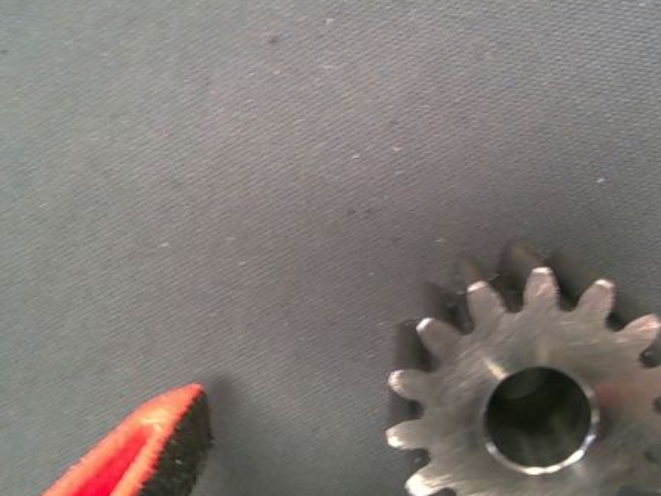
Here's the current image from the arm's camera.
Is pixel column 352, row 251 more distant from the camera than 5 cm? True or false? True.
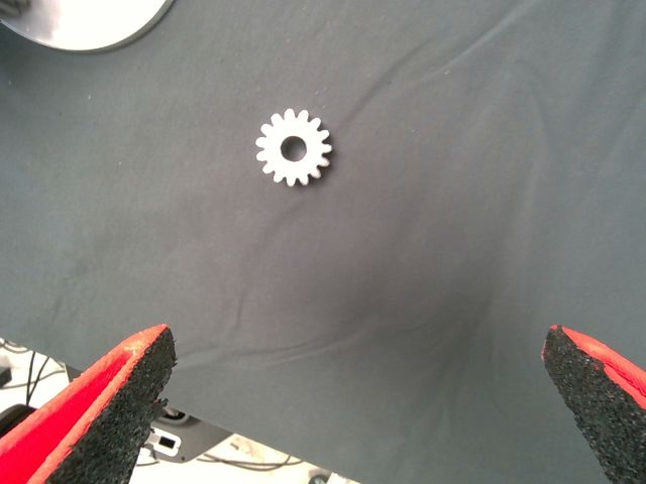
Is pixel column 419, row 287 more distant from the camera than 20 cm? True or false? True.
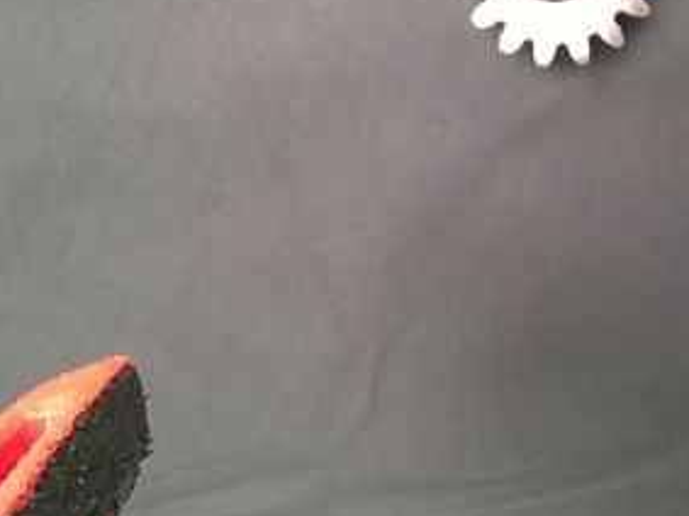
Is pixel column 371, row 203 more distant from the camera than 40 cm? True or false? False.
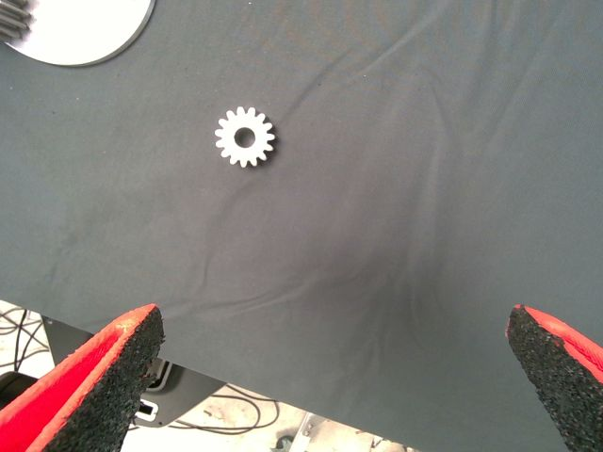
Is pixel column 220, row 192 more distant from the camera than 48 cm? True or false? False.
